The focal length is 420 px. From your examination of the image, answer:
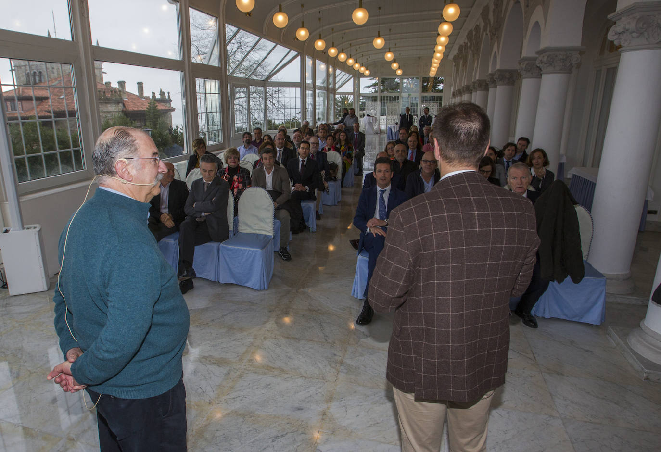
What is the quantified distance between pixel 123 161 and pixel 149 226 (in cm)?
371

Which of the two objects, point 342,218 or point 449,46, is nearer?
point 342,218

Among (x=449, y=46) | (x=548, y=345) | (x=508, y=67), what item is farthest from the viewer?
(x=449, y=46)

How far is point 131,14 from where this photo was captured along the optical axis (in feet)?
22.0

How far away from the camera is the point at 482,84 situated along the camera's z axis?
13.9m

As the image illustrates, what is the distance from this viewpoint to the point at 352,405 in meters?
2.92

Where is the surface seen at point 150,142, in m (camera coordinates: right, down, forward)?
(-0.65, -0.30, 1.52)

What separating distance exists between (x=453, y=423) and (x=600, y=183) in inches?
155

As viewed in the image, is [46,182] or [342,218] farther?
[342,218]

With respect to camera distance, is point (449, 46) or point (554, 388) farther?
point (449, 46)

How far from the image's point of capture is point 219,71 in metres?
9.70

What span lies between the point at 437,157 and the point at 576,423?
233 centimetres

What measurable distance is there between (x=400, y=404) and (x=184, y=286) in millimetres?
3501

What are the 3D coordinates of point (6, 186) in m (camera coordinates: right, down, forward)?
(-3.26, -0.40, 4.23)

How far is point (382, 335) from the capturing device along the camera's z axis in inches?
152

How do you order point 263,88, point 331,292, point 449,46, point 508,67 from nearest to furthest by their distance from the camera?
point 331,292
point 508,67
point 263,88
point 449,46

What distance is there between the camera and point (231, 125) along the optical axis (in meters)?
10.8

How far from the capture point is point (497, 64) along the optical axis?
10.5 meters

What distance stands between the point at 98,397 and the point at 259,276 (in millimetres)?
3133

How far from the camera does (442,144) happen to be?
1.50m

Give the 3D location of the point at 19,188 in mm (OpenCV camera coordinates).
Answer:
(-3598, -438, 4863)

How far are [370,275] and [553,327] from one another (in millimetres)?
1821

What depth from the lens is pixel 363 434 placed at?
8.71 feet
